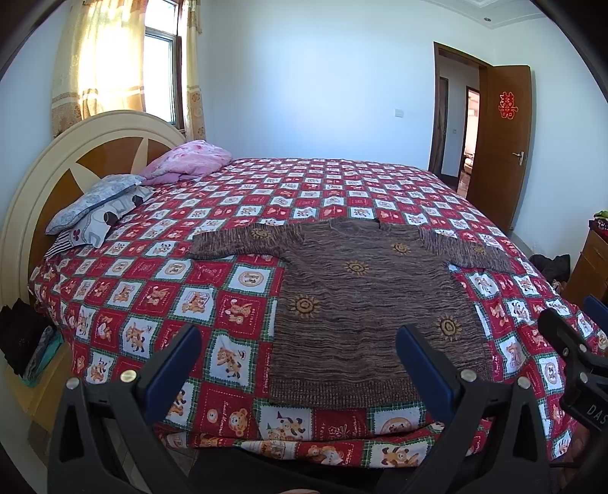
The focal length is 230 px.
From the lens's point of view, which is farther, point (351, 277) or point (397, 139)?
point (397, 139)

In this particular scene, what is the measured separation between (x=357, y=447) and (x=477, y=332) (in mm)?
297

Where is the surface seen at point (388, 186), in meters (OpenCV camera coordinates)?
(0.432, -0.343, 1.001)

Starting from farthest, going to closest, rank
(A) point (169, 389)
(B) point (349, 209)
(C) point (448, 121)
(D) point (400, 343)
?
1. (C) point (448, 121)
2. (B) point (349, 209)
3. (D) point (400, 343)
4. (A) point (169, 389)

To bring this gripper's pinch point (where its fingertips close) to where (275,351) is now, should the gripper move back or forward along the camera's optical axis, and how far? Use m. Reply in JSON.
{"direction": "forward", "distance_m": 0.200}

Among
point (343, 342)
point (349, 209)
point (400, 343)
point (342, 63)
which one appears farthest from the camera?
point (342, 63)

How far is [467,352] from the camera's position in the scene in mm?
298

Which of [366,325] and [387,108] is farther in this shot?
[387,108]

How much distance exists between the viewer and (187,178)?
1163 millimetres

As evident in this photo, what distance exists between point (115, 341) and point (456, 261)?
758 millimetres

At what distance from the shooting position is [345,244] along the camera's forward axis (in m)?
0.550

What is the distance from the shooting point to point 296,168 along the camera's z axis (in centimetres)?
124.5

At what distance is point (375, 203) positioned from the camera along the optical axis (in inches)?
30.54

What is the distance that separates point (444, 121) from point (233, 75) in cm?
355.3

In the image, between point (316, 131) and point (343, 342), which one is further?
point (316, 131)

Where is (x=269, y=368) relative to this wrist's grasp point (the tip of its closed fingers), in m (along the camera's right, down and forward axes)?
(-0.041, 0.127, 0.184)

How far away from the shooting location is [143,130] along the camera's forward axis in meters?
1.095

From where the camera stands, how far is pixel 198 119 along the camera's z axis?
1.634m

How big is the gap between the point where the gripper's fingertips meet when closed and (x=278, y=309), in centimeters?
26.5

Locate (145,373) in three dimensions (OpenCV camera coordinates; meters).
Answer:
(-0.057, 0.043, 0.066)

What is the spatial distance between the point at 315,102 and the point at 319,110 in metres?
0.108

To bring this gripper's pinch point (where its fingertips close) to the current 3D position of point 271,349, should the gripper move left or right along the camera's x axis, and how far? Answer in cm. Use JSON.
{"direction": "left", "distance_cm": 3.9}

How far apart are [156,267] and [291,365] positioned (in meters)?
0.384

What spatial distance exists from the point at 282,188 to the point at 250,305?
658mm

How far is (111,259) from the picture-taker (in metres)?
0.506

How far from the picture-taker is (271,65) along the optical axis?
1.834m

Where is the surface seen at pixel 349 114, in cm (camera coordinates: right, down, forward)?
(55.1, -152.3, 206.5)
